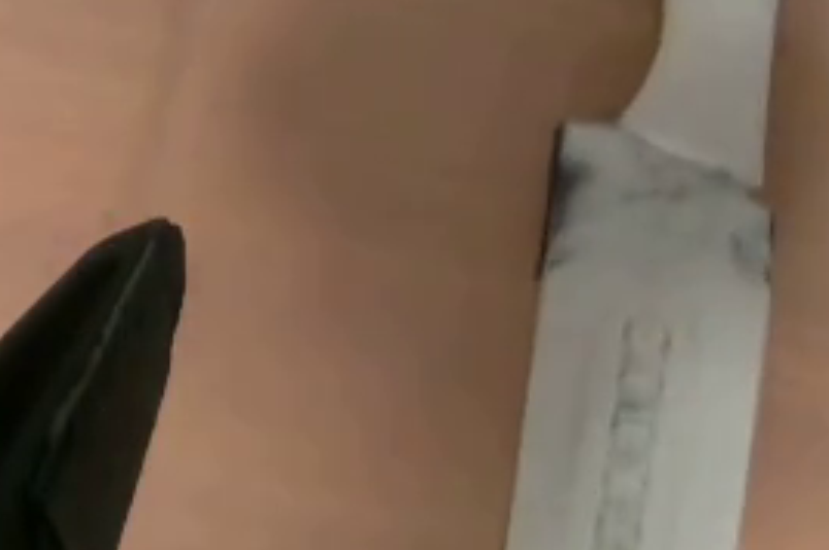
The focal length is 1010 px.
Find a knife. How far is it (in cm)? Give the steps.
Location: (660, 458)
Endpoints: (546, 247), (767, 276)
Apparent size = sqrt((767 - 546)**2 + (276 - 247)**2) = 223 px
Actual size ~ 4.4 cm
Depth = focal length * actual size / apparent size = 1010 * 4.4 / 223 = 19.9 cm
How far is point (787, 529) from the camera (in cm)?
20.0
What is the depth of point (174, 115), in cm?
21.5
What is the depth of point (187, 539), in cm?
19.9
